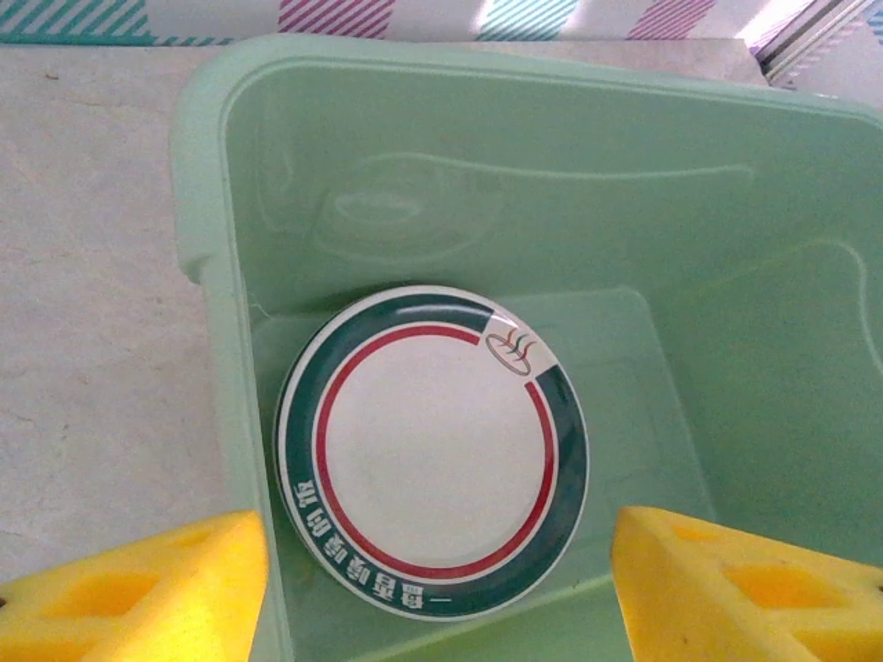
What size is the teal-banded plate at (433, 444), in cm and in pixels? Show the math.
True span ≈ 17.7 cm
Edges: (432, 287), (432, 618)
Apparent span = 618 - 287 = 331 px
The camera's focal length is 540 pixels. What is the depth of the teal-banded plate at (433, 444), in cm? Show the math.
Distance = focal length · true span / apparent span = 540 · 17.7 / 331 = 28.9 cm
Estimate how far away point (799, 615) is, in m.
0.058
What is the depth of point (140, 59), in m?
0.354
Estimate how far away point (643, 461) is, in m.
0.390
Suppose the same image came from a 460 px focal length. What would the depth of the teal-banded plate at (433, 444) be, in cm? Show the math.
Distance = focal length · true span / apparent span = 460 · 17.7 / 331 = 24.6 cm
